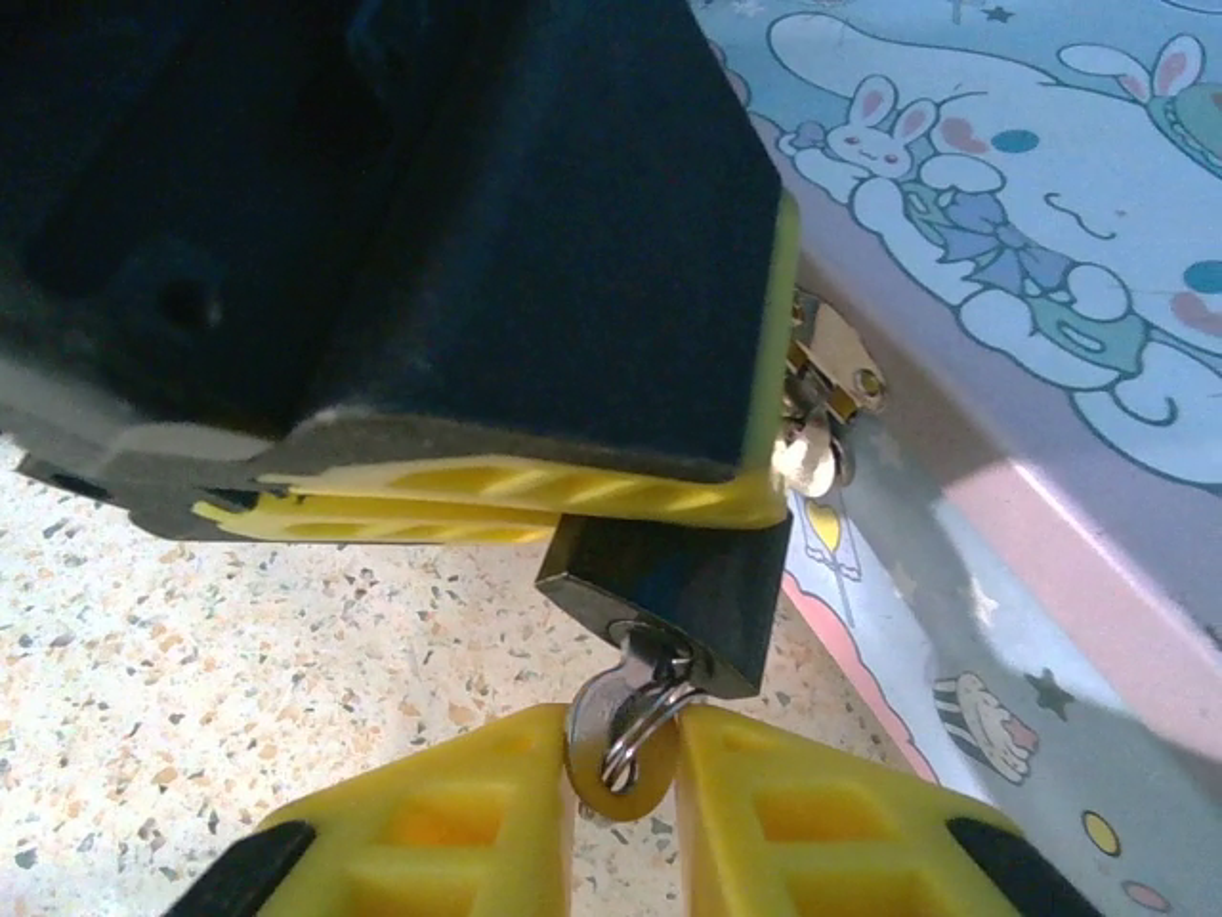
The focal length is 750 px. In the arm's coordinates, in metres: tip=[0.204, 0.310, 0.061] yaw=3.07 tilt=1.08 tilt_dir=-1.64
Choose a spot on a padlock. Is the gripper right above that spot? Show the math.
Padlock: pixel (669, 583)
Where the gripper would land: (624, 744)
Gap right in the picture ≈ 0.005 m
Gap up in the picture ≈ 0.012 m
Picture right, in the arm's axes = (cos(yaw), sin(yaw)) = (cos(3.07), sin(3.07)) = (-0.997, 0.072)
Picture up, in the arm's axes = (-sin(yaw), cos(yaw)) = (-0.072, -0.997)
Move = gap right × picture right + gap up × picture up = 0.005 × (-0.997, 0.072) + 0.012 × (-0.072, -0.997) = (-0.006, -0.012) m
Target = tip + move = (0.204, 0.310) + (-0.006, -0.012) = (0.198, 0.298) m
Distance to move = √((-0.006)² + (-0.012)²) = 0.013 m
Lined up (within 0.02 m)? 0.013 < 0.02, so yes
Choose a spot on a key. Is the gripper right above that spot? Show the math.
Key: pixel (638, 686)
Where the gripper would land: (624, 744)
Gap right in the picture ≈ 0.002 m
Gap up in the picture ≈ 0.004 m
Picture right, in the arm's axes = (cos(yaw), sin(yaw)) = (cos(3.07), sin(3.07)) = (-0.997, 0.072)
Picture up, in the arm's axes = (-sin(yaw), cos(yaw)) = (-0.072, -0.997)
Move = gap right × picture right + gap up × picture up = 0.002 × (-0.997, 0.072) + 0.004 × (-0.072, -0.997) = (-0.002, -0.004) m
Target = tip + move = (0.204, 0.310) + (-0.002, -0.004) = (0.202, 0.306) m
Distance to move = √((-0.002)² + (-0.004)²) = 0.004 m
Lined up (within 0.02 m)? 0.004 < 0.02, so yes
